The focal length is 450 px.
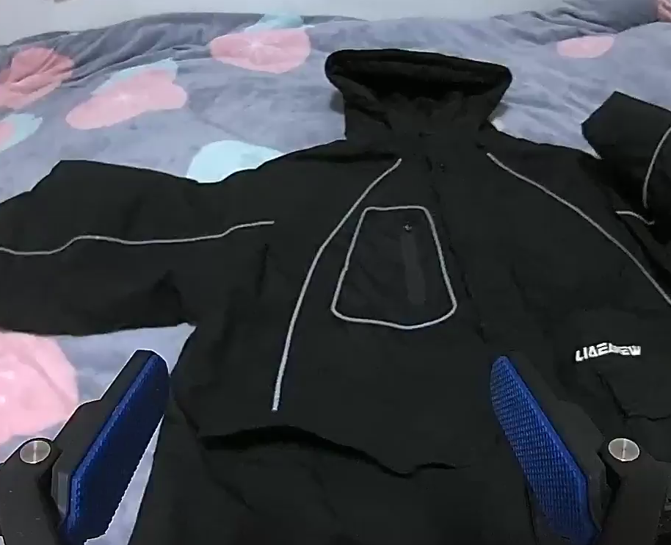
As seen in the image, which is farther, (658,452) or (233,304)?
(233,304)

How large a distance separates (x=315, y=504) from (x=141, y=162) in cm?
50.2

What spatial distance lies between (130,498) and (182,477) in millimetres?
49

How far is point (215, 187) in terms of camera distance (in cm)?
50.4

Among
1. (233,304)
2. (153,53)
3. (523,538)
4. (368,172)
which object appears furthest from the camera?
(153,53)

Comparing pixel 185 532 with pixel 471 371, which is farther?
pixel 471 371

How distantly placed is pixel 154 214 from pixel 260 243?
0.400ft

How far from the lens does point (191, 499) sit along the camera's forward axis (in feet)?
0.789

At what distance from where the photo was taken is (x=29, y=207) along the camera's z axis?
0.429 m

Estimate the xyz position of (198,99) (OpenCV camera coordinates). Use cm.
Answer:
(-23.3, -29.0, 70.4)

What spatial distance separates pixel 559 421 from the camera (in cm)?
8.2

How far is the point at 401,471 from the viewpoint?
26.0cm

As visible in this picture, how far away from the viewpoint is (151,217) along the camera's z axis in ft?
1.419

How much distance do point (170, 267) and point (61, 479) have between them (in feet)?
1.068

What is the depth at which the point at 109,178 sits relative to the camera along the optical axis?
1.421 ft

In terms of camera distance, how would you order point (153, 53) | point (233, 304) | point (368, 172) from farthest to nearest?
point (153, 53), point (368, 172), point (233, 304)

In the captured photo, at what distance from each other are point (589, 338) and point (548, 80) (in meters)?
0.561

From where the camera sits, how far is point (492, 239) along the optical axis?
426 millimetres

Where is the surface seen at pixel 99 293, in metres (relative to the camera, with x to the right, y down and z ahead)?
(-0.207, 0.022, 0.361)

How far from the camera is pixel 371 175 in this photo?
51.1 cm

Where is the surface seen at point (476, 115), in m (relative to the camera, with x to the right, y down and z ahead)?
(0.199, -0.217, 0.589)

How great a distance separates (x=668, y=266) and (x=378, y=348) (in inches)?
12.06

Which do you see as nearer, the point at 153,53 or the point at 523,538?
the point at 523,538
